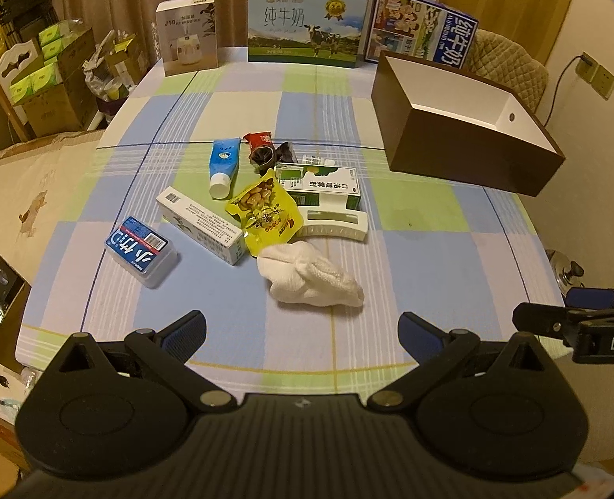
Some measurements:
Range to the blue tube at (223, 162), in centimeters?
40.2
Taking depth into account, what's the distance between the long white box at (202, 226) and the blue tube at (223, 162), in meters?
0.137
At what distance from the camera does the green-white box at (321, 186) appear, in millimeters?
368
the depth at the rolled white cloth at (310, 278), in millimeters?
261
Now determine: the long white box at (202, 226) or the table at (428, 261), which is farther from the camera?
table
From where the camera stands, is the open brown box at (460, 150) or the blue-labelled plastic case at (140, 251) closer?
blue-labelled plastic case
